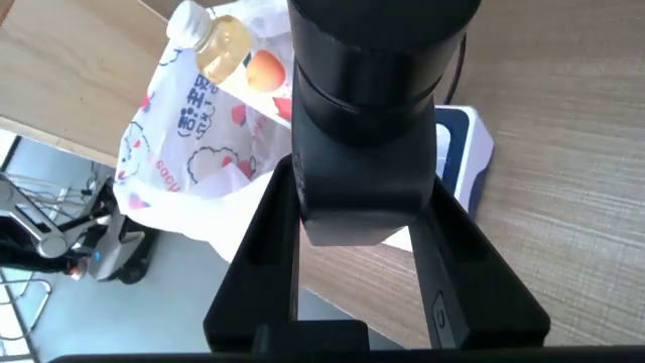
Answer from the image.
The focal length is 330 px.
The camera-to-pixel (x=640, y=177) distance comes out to 21.1 cm.
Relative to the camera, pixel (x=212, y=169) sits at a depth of 46.3 cm.
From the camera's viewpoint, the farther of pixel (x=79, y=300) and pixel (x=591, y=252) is pixel (x=79, y=300).
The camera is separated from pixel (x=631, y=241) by 20.2 cm.
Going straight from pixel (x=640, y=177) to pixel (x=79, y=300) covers 270.2 cm.
